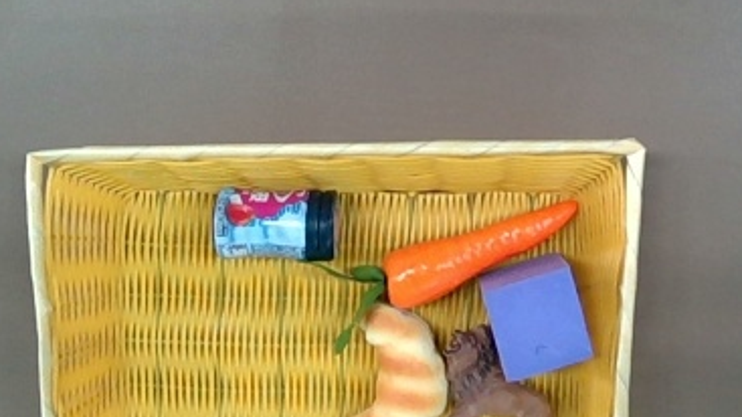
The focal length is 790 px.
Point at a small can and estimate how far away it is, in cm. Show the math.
Position in the image: (255, 221)
Opposite edges: (213, 223), (336, 226)
Size in the image = √((336 - 213)² + (226 - 223)²) = 123 px
Actual size ≈ 8.0 cm
Distance from the camera = focal length × actual size / size in the image = 790 × 8.0 / 123 = 51.4 cm
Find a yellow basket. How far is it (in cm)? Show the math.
Position in the image: (189, 347)
Opposite edges: (42, 368), (630, 359)
Size in the image = √((630 - 42)² + (368 - 359)²) = 588 px
Actual size ≈ 38.3 cm
Distance from the camera = focal length × actual size / size in the image = 790 × 38.3 / 588 = 51.5 cm
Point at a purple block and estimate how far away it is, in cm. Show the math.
Position in the image: (534, 306)
Opposite edges: (521, 264), (551, 371)
Size in the image = √((551 - 521)² + (371 - 264)²) = 111 px
Actual size ≈ 7.2 cm
Distance from the camera = focal length × actual size / size in the image = 790 × 7.2 / 111 = 51.2 cm
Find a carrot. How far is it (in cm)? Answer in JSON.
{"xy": [421, 272], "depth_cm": 52.6}
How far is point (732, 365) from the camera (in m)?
0.569
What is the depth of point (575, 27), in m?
0.547
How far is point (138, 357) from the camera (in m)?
0.565
